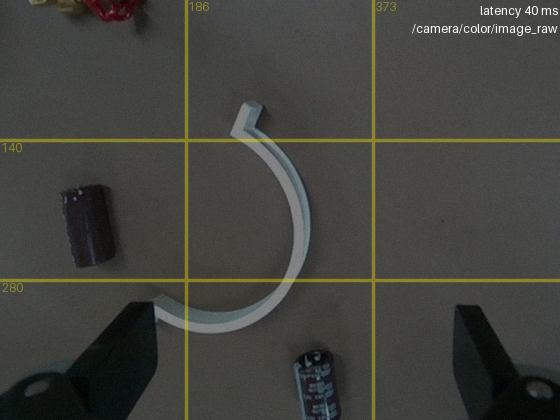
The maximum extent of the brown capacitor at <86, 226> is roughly 63 mm.
